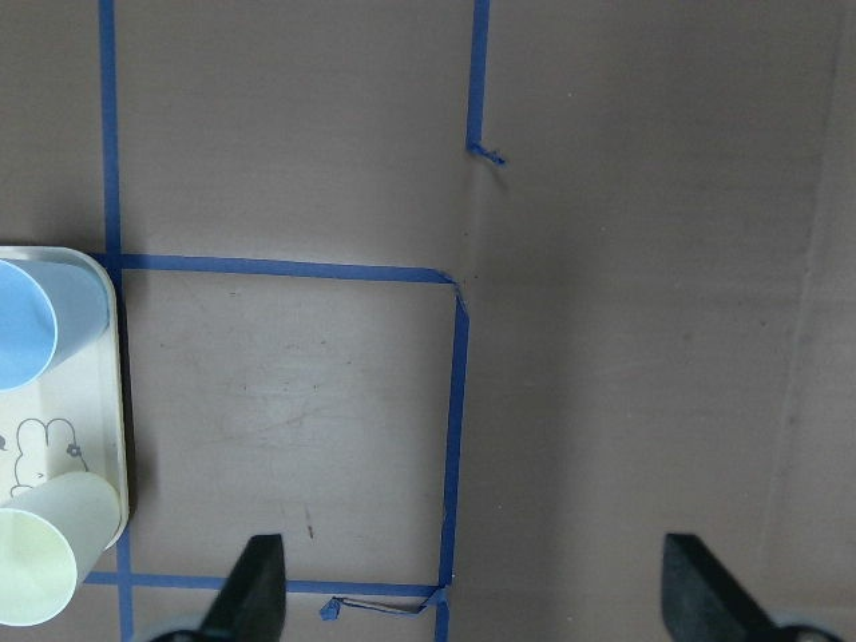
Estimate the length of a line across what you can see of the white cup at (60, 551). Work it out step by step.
Physical size ≈ 9.0 cm
Edge pixels: (60, 476), (60, 611)
Apparent size = 611 − 476 = 135 px
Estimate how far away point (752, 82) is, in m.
0.410
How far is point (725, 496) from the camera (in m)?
0.461
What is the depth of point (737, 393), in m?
0.447
